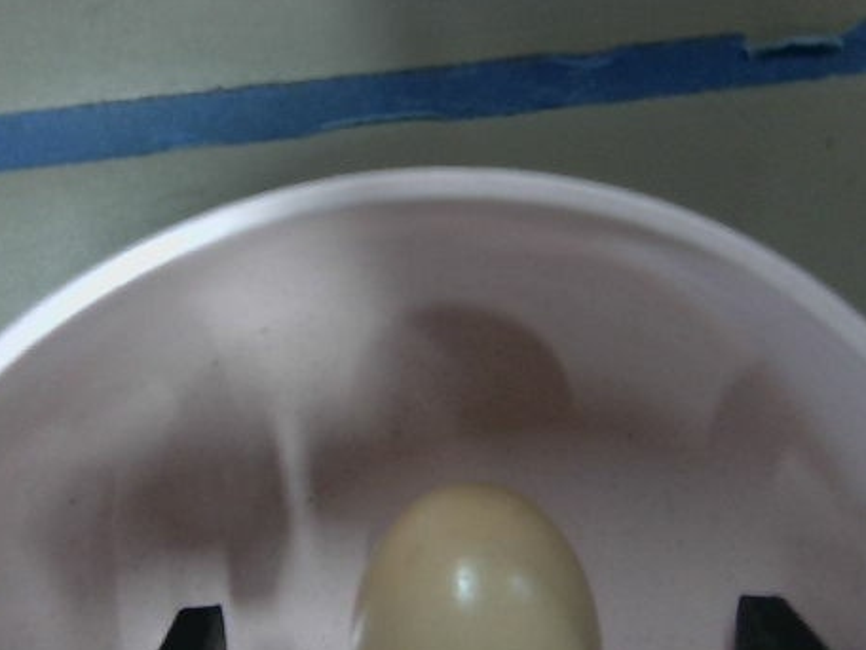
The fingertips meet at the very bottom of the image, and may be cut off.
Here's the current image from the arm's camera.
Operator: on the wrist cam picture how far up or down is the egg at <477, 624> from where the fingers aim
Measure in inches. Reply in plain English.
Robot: From the hand camera's perspective, the egg at <477, 624> is offset from the gripper centerline by 0.3 inches up.
